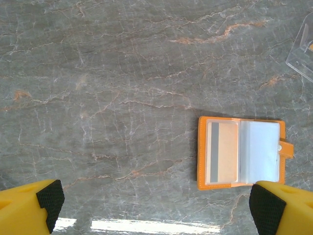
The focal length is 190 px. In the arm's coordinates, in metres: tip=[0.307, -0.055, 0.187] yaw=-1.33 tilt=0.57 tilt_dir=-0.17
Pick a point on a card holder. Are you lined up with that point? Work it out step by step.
Card holder: pixel (240, 153)
Going straight down, the gripper lands at: (126, 152)
Gap right in the picture ~ 0.169 m
Gap up in the picture ~ -0.008 m
Picture right, in the arm's axes = (cos(yaw), sin(yaw)) = (cos(-1.33), sin(-1.33)) = (0.238, -0.971)
Picture up, in the arm's axes = (-sin(yaw), cos(yaw)) = (0.971, 0.238)
Move = gap right * picture right + gap up * picture up = 0.169 * (0.238, -0.971) + (-0.008) * (0.971, 0.238) = (0.032, -0.166) m
Target = tip + move = (0.307, -0.055) + (0.032, -0.166) = (0.339, -0.221) m
Length of the move = sqrt(0.032**2 + (-0.166)**2) = 0.169 m
Lined up (within 0.02 m)? 0.169 >= 0.02, so no
